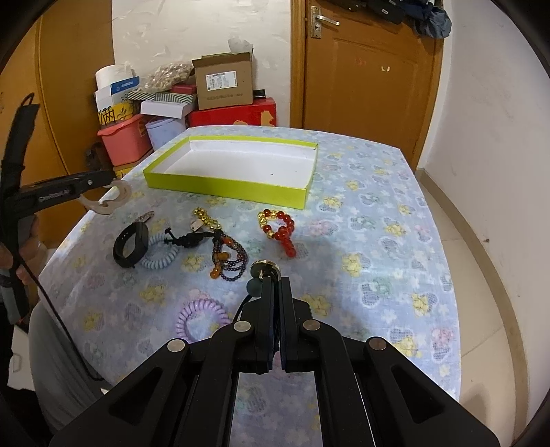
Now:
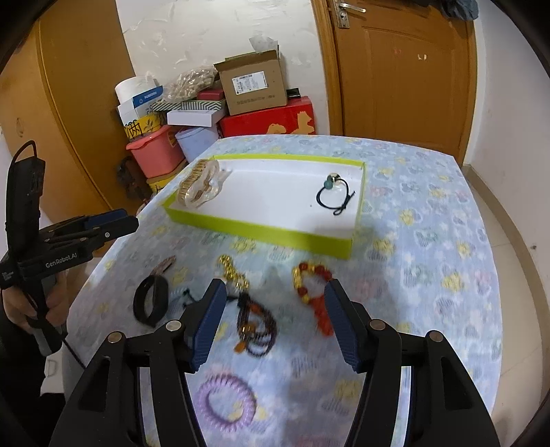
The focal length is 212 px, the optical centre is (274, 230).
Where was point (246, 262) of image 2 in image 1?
[218, 212]
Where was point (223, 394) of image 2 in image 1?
[200, 319]
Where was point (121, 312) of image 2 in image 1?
[99, 261]
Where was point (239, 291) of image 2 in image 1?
[213, 229]
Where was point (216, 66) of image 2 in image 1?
[193, 62]
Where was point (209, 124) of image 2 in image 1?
[179, 116]
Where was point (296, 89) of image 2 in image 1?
[262, 91]
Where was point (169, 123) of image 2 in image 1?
[142, 112]
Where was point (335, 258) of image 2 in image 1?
[293, 209]
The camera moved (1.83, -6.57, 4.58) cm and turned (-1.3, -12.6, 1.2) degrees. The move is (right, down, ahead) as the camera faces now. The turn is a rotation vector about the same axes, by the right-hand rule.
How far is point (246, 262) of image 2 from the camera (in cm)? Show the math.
In image 1: (218, 212)
Lens distortion: small
With the camera's turn undone = (218, 212) rotated by (1.3, 12.6, -1.2) degrees = (265, 208)
Shift in y = 208 - 262 = -54 px
Pixels from centre = 208 - 230 = -22 px
Depth = (focal length × move down - pixels from centre × move ahead) / shift = (212 × (-6.57) - (-22) × 4.58) / (-54) = (-1392.84 - (-100.76)) / (-54) = -1292.08 / (-54) = 23.9 cm
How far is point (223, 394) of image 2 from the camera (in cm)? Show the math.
In image 1: (200, 319)
Lens distortion: too large to triangulate
Depth by eye ≈ 13.9 cm
